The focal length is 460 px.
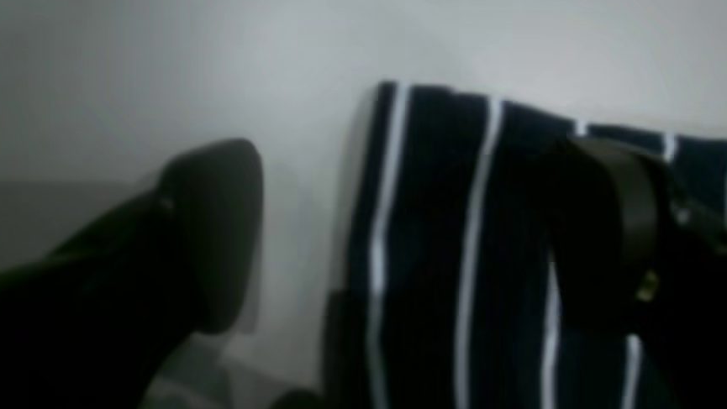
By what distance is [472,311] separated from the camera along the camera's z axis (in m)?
0.107

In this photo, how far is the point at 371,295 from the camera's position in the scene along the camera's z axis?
11.1 cm

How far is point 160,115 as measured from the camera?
0.120 metres

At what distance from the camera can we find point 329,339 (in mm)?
121

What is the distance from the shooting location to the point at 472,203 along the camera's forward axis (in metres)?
0.106

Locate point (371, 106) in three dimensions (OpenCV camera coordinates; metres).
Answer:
(0.002, -0.026, 0.121)

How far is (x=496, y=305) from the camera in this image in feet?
0.350

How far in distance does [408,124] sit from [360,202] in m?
0.024

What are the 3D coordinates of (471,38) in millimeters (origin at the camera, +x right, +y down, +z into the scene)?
(30, -46, 122)

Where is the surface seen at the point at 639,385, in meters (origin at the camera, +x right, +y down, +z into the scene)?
(0.069, 0.046, 0.109)

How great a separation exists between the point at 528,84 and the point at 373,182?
0.051 metres

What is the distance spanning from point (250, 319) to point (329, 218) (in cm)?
3.3

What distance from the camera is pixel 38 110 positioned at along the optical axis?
11.9 cm

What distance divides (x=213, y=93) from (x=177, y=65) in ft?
0.037

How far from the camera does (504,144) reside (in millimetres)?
110

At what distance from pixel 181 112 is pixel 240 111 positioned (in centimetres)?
1.5

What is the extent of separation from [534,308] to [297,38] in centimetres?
9.1

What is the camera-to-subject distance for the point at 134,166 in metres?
0.120
